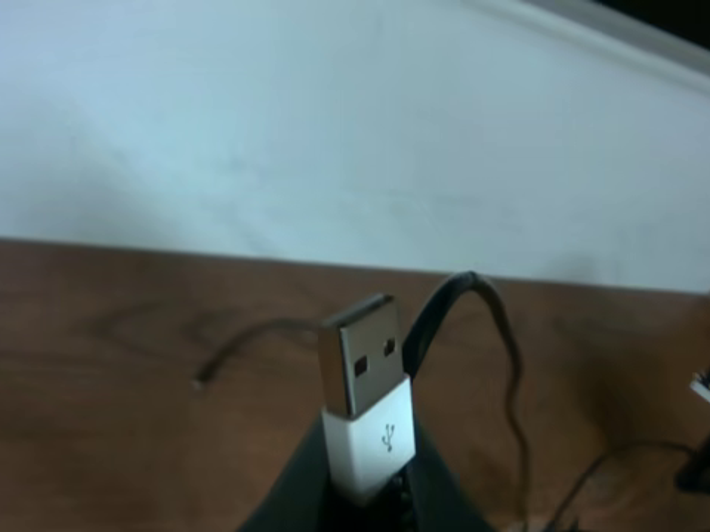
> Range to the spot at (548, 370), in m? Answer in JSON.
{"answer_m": 0.683}
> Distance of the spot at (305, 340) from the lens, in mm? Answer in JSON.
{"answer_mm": 566}
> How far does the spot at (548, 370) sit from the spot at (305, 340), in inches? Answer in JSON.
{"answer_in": 14.2}
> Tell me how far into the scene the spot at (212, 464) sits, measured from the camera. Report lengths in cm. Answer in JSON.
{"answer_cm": 44.7}
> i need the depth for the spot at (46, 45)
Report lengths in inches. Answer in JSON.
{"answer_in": 14.2}
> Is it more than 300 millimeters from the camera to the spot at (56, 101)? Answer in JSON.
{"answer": true}
